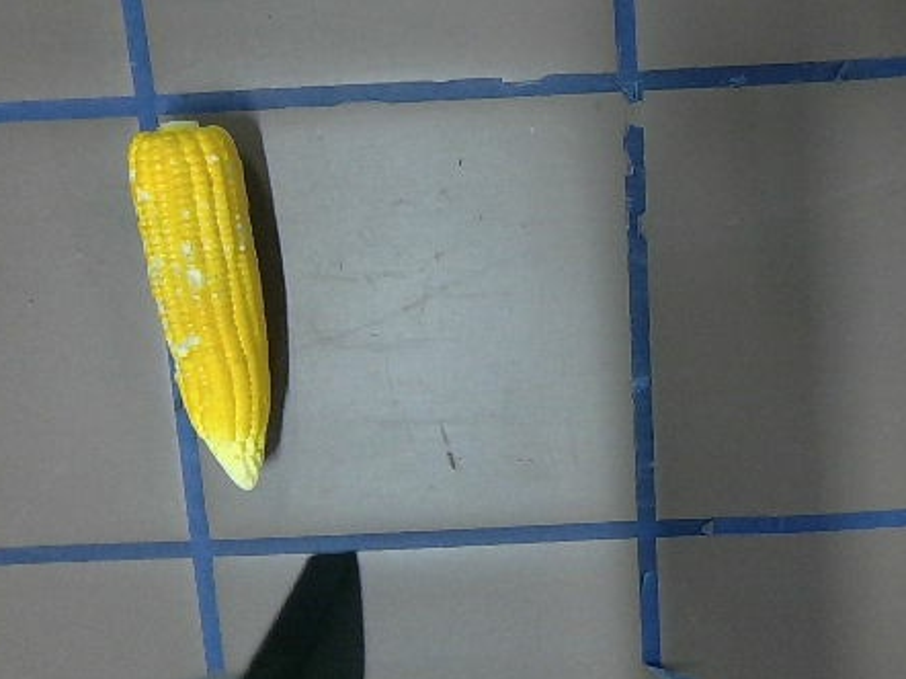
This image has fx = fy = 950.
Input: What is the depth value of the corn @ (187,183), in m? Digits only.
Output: 0.431
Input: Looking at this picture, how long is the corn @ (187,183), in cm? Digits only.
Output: 18.4
